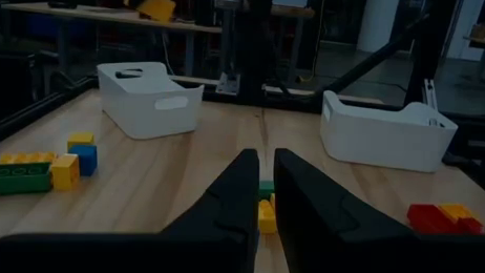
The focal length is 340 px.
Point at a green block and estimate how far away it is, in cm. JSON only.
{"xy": [11, 179], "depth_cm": 37.1}
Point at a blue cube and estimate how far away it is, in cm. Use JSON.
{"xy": [85, 151], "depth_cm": 43.1}
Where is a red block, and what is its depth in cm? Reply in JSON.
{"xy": [428, 221], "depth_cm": 37.9}
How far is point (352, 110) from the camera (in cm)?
63.0
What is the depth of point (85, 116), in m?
0.608
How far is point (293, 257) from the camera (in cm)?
8.5
